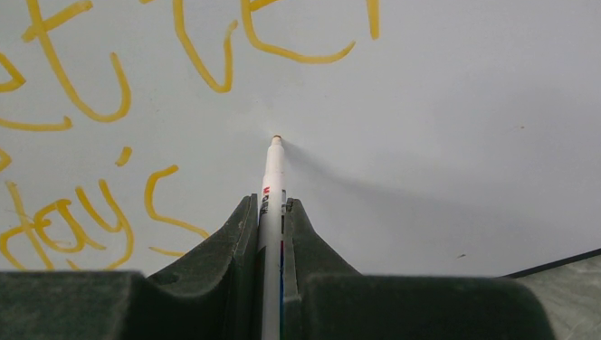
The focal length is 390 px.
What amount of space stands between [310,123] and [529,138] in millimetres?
121

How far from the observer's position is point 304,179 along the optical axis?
207mm

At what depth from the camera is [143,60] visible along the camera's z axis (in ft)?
0.529

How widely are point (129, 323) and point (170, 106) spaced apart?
0.150 meters

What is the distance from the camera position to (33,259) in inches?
8.06

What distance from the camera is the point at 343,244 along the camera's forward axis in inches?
9.34

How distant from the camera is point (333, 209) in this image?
221 millimetres

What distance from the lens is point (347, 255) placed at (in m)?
0.243

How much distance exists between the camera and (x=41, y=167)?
17.8 cm

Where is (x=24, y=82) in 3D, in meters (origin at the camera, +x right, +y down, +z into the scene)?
(-0.114, -0.036, 0.157)

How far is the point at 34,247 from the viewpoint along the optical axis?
201mm

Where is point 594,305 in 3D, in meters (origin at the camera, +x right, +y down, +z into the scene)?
(0.216, 0.099, 0.296)

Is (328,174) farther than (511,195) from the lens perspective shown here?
No

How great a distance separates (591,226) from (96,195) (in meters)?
0.308

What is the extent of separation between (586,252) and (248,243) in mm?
290

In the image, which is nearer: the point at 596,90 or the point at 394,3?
the point at 394,3

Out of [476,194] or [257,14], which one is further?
[476,194]

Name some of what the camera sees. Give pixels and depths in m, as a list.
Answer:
- white marker [272,174]: 0.162 m
